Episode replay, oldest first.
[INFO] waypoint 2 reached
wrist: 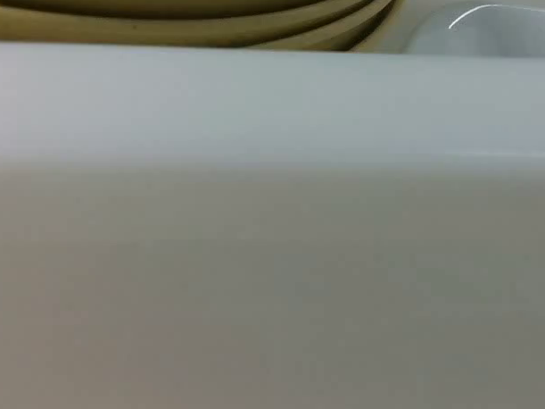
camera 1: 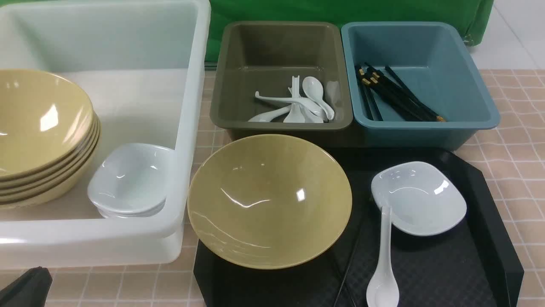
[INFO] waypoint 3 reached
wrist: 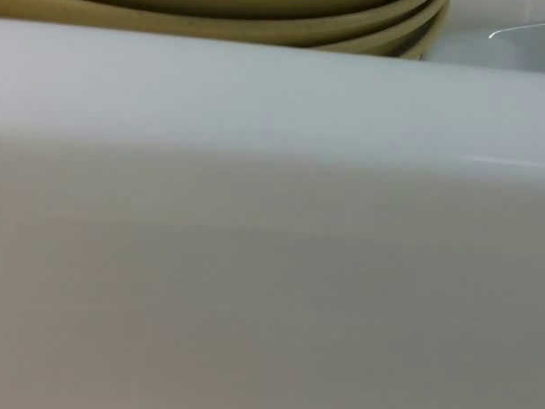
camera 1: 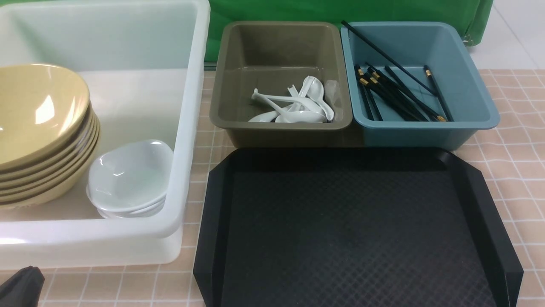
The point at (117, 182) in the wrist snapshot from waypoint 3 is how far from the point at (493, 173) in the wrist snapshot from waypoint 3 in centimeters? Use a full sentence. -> A straight line from the point at (493, 173) in the wrist snapshot from waypoint 3 to the point at (117, 182) in the wrist snapshot from waypoint 3 would be 7.4 centimeters long.
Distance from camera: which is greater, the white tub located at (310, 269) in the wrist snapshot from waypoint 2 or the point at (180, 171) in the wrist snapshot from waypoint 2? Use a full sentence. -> Between the white tub located at (310, 269) in the wrist snapshot from waypoint 2 and the point at (180, 171) in the wrist snapshot from waypoint 2, the one lying at greater depth is the white tub located at (310, 269) in the wrist snapshot from waypoint 2.
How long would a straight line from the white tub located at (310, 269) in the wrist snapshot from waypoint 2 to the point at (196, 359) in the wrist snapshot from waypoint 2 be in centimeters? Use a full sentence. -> A straight line from the white tub located at (310, 269) in the wrist snapshot from waypoint 2 to the point at (196, 359) in the wrist snapshot from waypoint 2 would be 4.6 centimeters long.
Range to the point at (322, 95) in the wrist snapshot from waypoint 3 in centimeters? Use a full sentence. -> Looking through the camera, the point at (322, 95) in the wrist snapshot from waypoint 3 is about 16.6 centimeters away.
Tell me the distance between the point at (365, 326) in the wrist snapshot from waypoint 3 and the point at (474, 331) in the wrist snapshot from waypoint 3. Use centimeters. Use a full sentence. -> The vector from the point at (365, 326) in the wrist snapshot from waypoint 3 to the point at (474, 331) in the wrist snapshot from waypoint 3 has a length of 2.7 centimeters.
